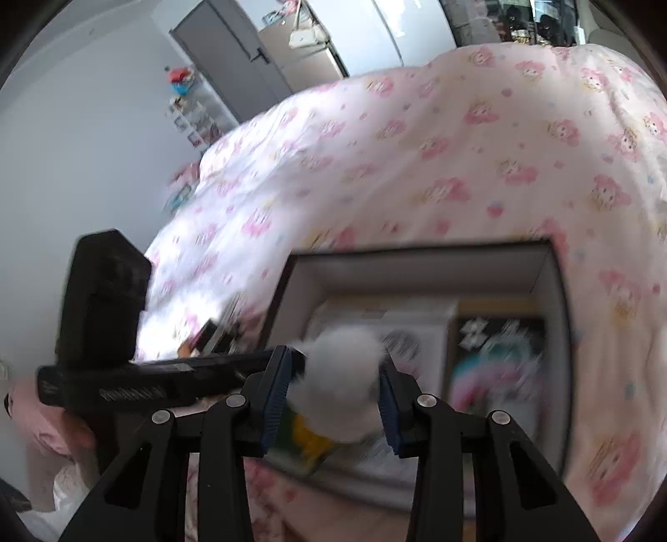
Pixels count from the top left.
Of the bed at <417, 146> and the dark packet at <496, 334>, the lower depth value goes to the dark packet.
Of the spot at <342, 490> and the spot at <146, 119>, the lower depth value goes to the spot at <342, 490>.
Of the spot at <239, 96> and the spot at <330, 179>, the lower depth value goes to the spot at <330, 179>.
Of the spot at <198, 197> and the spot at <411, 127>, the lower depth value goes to the spot at <411, 127>.
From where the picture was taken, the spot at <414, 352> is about 9.3 in away.
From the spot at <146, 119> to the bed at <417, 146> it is 94.7 in.
